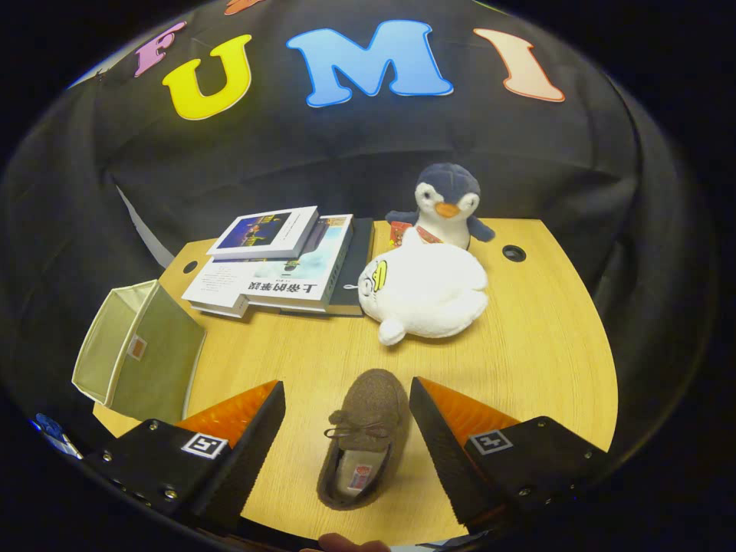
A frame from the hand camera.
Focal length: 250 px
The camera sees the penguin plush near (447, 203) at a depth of 33.5 cm.
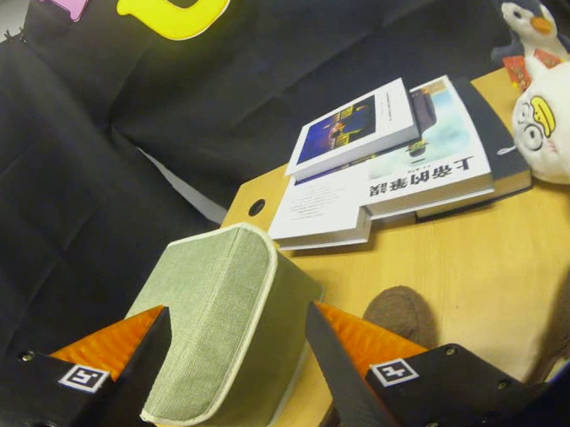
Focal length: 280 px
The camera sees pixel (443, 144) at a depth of 29.3 cm.
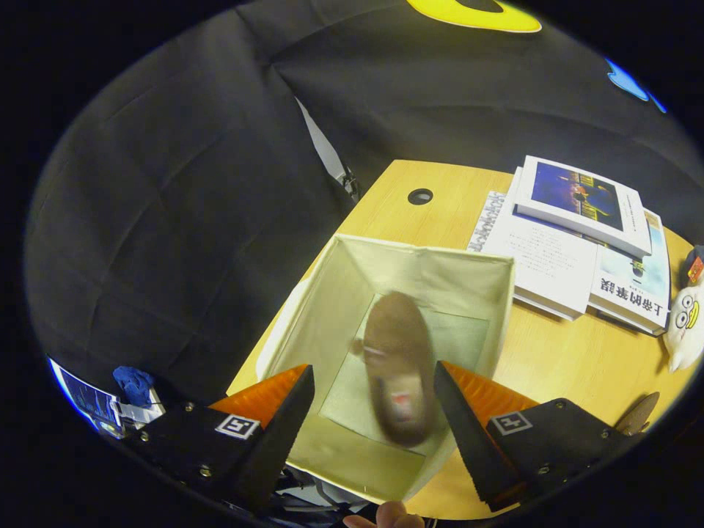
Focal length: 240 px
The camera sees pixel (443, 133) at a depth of 50.1 cm.
